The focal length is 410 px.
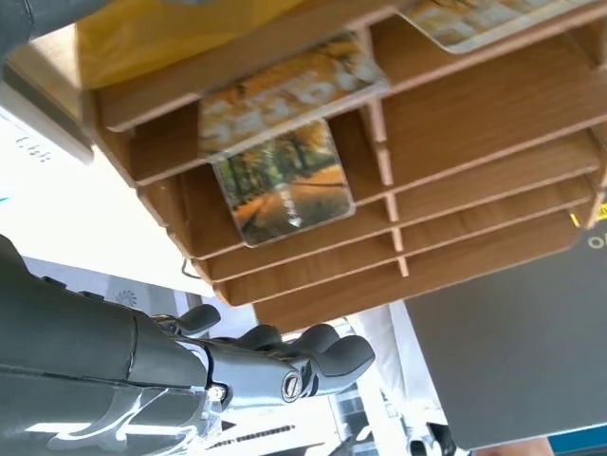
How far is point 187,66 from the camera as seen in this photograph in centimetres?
14.3

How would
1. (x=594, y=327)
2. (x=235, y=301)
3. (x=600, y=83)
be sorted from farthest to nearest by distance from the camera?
1. (x=594, y=327)
2. (x=235, y=301)
3. (x=600, y=83)

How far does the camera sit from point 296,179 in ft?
0.620

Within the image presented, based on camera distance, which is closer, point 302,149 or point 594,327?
point 302,149

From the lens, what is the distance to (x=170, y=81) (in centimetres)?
14.2

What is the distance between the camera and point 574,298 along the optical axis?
1.057 feet

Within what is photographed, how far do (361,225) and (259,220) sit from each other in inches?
2.08

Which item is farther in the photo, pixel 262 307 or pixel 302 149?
pixel 262 307

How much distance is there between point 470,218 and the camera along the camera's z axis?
227 millimetres

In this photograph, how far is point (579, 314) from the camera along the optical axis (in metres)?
0.317

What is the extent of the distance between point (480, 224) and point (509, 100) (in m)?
0.065

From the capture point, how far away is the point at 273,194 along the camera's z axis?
191 millimetres

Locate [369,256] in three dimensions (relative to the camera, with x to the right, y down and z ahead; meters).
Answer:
(0.036, 0.016, 0.230)

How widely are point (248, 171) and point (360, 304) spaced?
4.56 inches

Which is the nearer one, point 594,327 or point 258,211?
point 258,211

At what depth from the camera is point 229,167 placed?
0.188 m

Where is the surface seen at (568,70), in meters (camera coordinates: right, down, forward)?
(0.115, -0.068, 0.190)

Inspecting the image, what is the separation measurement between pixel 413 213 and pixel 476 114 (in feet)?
0.172

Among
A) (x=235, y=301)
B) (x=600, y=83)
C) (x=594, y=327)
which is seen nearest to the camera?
(x=600, y=83)

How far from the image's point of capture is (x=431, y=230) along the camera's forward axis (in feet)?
0.747

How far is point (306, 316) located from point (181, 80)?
0.556 feet

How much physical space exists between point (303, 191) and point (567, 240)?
15.3cm

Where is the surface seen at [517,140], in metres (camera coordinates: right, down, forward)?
(0.091, -0.038, 0.184)
